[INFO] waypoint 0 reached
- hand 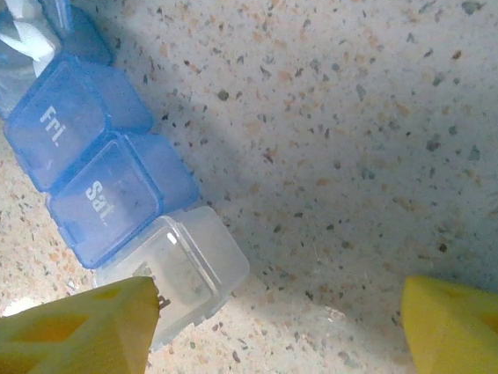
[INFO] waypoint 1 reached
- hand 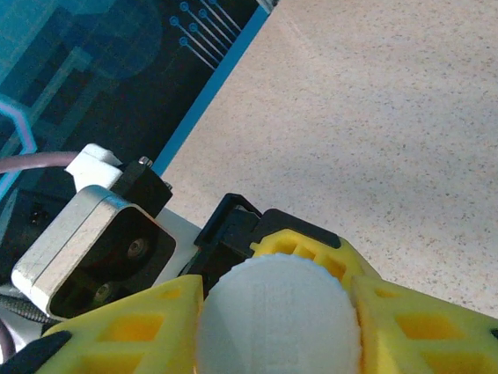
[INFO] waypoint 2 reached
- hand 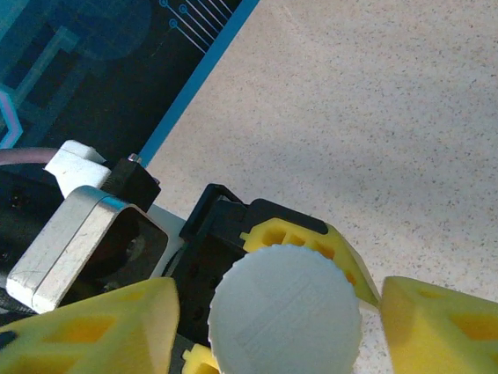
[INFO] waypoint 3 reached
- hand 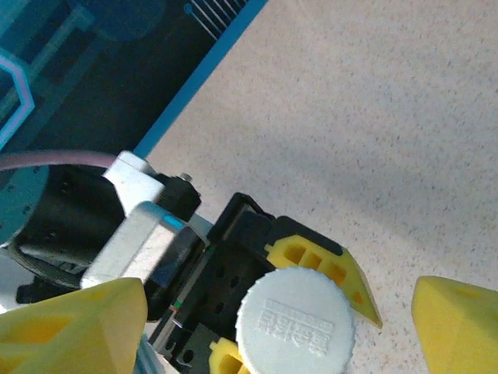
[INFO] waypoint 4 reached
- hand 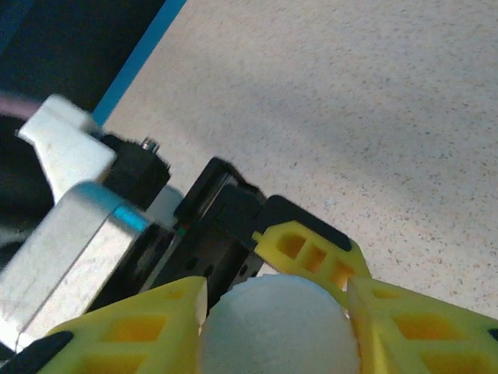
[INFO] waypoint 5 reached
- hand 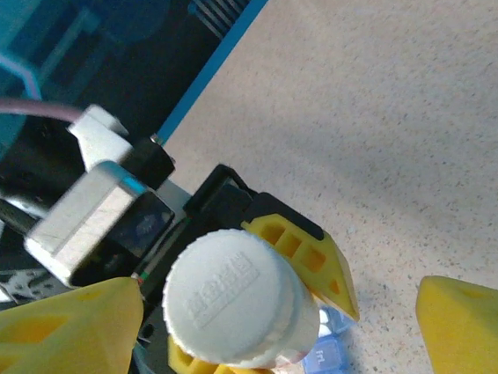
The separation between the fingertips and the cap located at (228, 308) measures 1.9cm.
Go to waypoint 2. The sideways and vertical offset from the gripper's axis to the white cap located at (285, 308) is 0.2cm to the right and 0.1cm down.
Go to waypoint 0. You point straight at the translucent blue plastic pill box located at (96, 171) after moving 5.4cm to the left and 2.6cm up.
